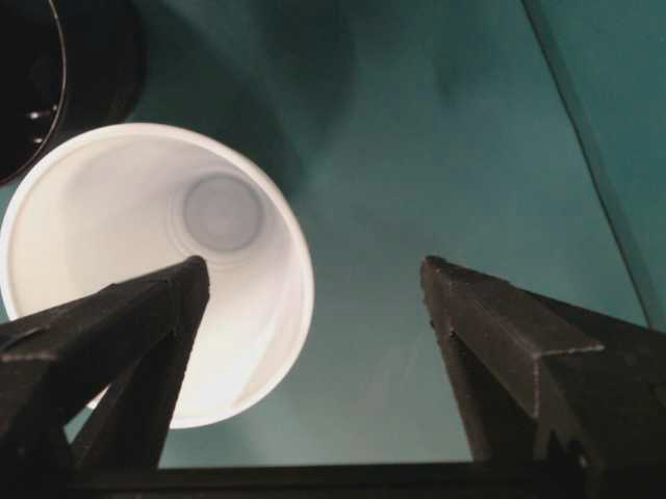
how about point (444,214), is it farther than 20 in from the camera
no
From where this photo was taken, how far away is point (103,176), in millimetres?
190 mm
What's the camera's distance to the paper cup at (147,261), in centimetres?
22.8 cm
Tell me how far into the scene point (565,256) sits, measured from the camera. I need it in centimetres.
23.7 cm
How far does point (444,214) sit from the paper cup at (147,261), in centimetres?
10.3 cm
